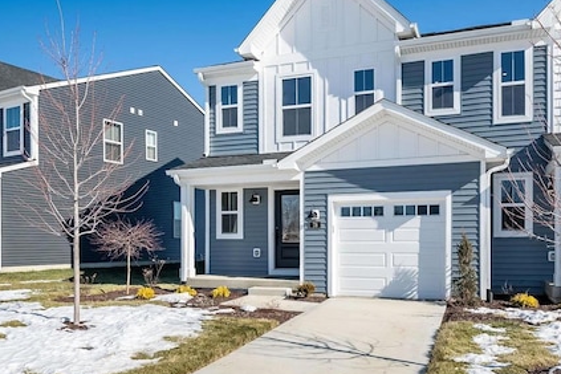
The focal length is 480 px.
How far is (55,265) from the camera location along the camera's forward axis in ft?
60.8

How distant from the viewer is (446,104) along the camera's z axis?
1187 cm

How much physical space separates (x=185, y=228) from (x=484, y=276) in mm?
7636

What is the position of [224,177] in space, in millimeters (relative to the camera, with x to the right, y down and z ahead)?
(-1470, -268, 13029)

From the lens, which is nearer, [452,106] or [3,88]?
[452,106]

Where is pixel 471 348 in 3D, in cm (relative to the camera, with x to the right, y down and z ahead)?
(261, 220, 648)

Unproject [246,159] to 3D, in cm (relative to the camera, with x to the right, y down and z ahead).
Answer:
(-92, -74, 1326)

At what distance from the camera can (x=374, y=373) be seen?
5672 mm

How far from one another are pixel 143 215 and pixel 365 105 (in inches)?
489

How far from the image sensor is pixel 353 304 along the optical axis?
32.5ft

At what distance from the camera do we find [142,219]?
2112 centimetres

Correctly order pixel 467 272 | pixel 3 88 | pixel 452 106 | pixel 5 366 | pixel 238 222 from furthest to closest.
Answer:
pixel 3 88
pixel 238 222
pixel 452 106
pixel 467 272
pixel 5 366

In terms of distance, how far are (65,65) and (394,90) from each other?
7.65 m

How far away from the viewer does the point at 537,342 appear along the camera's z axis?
6687 millimetres

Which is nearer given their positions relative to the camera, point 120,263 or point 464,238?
point 464,238

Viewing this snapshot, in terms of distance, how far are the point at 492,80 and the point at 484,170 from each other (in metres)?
2.76

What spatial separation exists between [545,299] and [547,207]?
2.14 metres

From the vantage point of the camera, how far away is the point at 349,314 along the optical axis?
8880 mm

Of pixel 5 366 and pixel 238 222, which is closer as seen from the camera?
pixel 5 366

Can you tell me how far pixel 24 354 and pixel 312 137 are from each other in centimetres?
856

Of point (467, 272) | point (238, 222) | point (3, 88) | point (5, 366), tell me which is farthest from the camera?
point (3, 88)

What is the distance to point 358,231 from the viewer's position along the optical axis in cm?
1108

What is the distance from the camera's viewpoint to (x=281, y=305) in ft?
32.8
